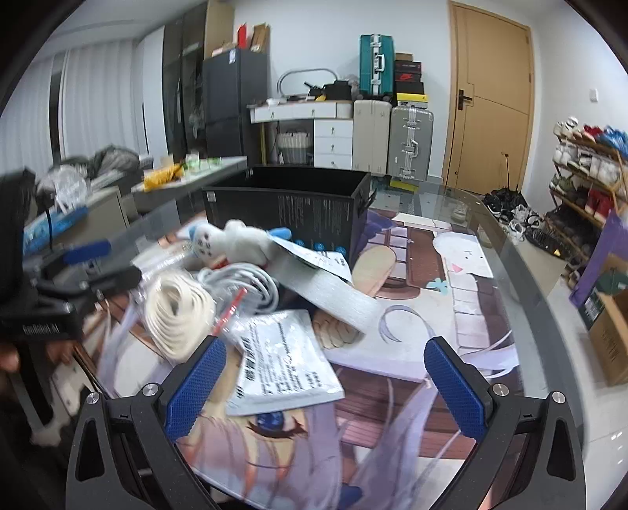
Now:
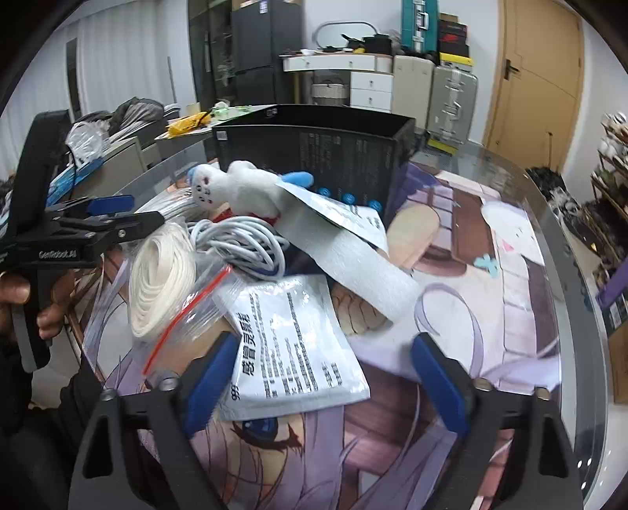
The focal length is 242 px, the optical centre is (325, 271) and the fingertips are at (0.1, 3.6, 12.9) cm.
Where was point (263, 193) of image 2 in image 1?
[256, 245]
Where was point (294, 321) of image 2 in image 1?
[284, 343]
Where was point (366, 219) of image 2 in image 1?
[334, 260]
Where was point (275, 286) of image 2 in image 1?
[269, 318]
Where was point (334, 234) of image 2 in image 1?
[313, 273]
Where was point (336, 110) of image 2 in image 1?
[303, 171]
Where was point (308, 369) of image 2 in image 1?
[295, 376]
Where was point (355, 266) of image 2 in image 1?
[331, 293]
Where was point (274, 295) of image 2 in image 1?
[268, 325]
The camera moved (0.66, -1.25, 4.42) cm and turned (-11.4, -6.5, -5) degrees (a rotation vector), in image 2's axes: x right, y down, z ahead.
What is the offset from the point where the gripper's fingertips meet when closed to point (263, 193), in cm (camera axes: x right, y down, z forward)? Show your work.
Same point in image 1: (256, 245)
Lens distortion: small
Without the rotation = (256, 245) rotated by (11.4, 6.5, 5) degrees = (287, 191)
Shift in x = 287 - 263 = 24 px
Pixels from centre = 287 - 325 = -38 px
Depth = (focal length × move right - pixels from centre × move ahead) / shift = (242 × 0.66 - (-38) × 4.42) / 24 = (159.72 - (-167.96)) / 24 = 327.68 / 24 = 13.7 cm
Right of the camera ≈ -3.7 cm
Down from the camera ≈ -4.7 cm
From the fingertips = (right, down, depth) - fingertips = (-3.7, -4.7, 13.7) - (0.1, 3.6, 12.9) = (-3.8, -8.3, 0.8) cm
Would closing now pinch that exact spot? no
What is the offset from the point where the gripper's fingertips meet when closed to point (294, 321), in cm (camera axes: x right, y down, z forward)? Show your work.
Same point in image 1: (284, 343)
Lens distortion: small
Without the rotation = (284, 343) rotated by (11.4, 6.5, 5) degrees = (309, 290)
Shift in y = 290 - 321 = -31 px
Pixels from centre = 290 - 271 = 19 px
Depth = (focal length × move down - pixels from centre × move ahead) / shift = (242 × (-1.25) - 19 × 4.42) / (-31) = (-302.5 - 83.98) / (-31) = -386.48 / (-31) = 12.5 cm
Right of the camera = (x - centre x) × depth / focal length = (294 - 325) × 12.5 / 242 = -1.6 cm
Down from the camera = (y - centre y) × depth / focal length = (321 - 271) × 12.5 / 242 = 2.6 cm
From the fingertips = (right, down, depth) - fingertips = (-1.6, 2.6, 12.5) - (0.1, 3.6, 12.9) = (-1.7, -1.0, -0.4) cm
Would closing now pinch that exact spot? maybe
